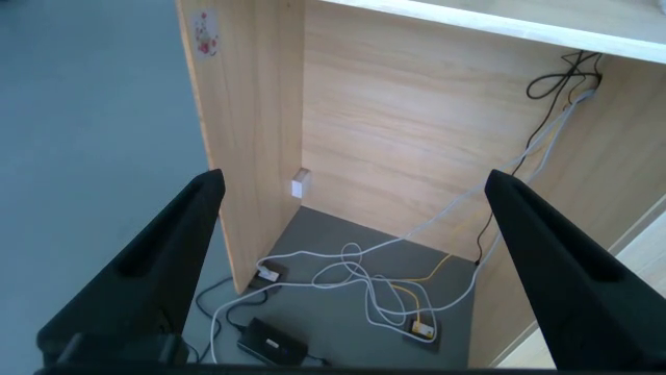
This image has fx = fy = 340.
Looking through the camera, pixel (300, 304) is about 46.9 inches away.
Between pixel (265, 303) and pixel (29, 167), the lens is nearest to pixel (265, 303).
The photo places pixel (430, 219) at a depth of 50.6 inches.
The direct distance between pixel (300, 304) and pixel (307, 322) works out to 2.7 inches.
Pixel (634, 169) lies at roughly 23.2 inches from the camera.
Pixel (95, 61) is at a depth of 93.1 inches.
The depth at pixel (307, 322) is 45.4 inches.
